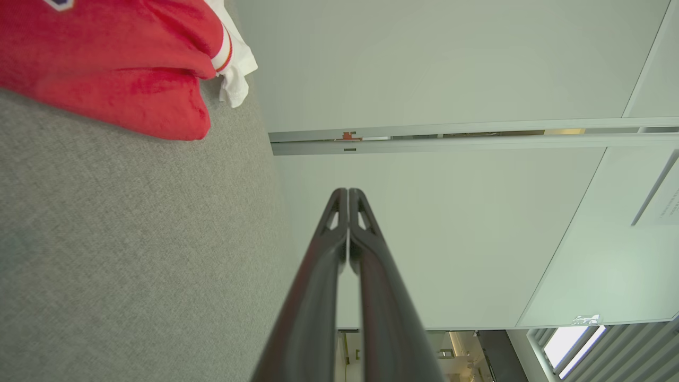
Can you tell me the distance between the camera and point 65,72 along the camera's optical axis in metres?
0.108

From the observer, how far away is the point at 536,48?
0.566 metres

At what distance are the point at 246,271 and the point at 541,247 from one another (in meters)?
0.971

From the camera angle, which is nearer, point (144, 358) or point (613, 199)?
point (144, 358)

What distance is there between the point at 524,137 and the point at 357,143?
0.447 m

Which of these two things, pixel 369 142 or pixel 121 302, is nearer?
pixel 121 302

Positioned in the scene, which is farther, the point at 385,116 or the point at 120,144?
the point at 385,116

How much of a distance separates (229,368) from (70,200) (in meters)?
0.236

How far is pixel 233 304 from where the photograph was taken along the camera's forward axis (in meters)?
0.277

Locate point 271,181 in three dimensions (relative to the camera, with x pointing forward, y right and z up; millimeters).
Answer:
(402, -105, 0)

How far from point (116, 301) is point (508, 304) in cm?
125.7

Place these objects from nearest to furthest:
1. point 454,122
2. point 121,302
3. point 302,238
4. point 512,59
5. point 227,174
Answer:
point 121,302
point 227,174
point 512,59
point 454,122
point 302,238

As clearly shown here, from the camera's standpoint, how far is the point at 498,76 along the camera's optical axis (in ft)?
1.991

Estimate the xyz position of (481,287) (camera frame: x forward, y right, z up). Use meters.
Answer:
(0.978, 0.546, -0.406)

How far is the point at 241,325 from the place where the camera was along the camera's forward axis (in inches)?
11.50

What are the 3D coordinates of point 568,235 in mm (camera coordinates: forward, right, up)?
(820, 752, -176)

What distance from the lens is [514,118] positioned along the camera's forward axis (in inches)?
25.72

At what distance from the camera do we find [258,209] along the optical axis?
345 mm

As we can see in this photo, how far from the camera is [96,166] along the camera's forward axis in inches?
5.50

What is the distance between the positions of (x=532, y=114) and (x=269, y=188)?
672 mm

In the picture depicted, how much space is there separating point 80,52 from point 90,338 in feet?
0.492

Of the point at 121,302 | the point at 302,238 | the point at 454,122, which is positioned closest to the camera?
the point at 121,302

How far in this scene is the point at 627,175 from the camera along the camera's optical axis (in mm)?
703
